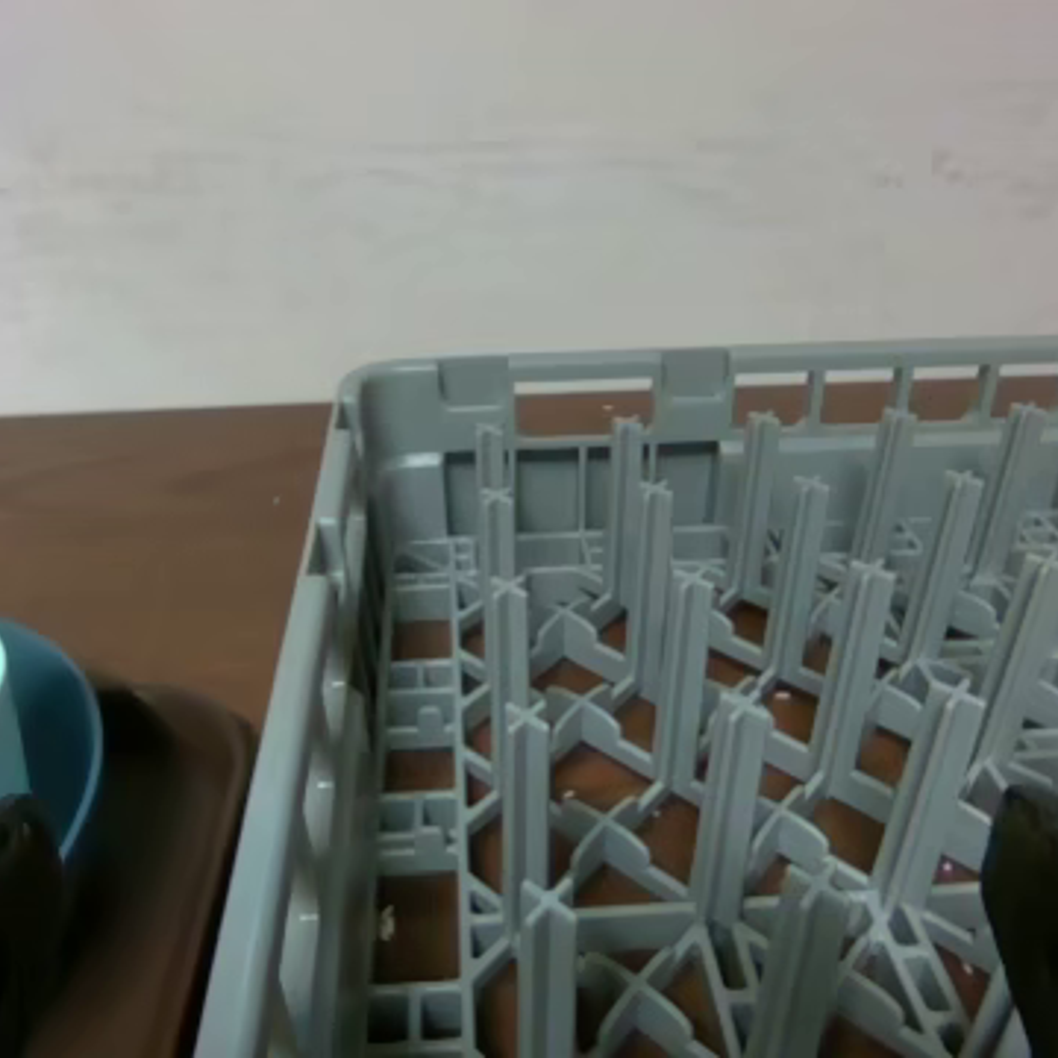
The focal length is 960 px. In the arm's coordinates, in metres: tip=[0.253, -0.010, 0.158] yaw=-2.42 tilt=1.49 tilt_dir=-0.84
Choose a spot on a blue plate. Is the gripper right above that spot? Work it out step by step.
Blue plate: at (60, 724)
Going straight down, the gripper lands: below the picture
Error right in the picture ≈ -0.147 m
Error up in the picture ≈ 0.165 m
Picture right, in the arm's axes = (cos(yaw), sin(yaw)) = (cos(-2.42), sin(-2.42)) = (-0.751, -0.661)
Picture up, in the arm's axes = (-sin(yaw), cos(yaw)) = (0.661, -0.751)
Move = error right × picture right + error up × picture up = -0.147 × (-0.751, -0.661) + 0.165 × (0.661, -0.751) = (0.219, -0.027) m
Target = tip + move = (0.253, -0.010) + (0.219, -0.027) = (0.472, -0.037) m
Length of the move = √(0.219² + (-0.027)²) = 0.221 m
Lined up (within 0.02 m)? 0.221 ≥ 0.02, so no
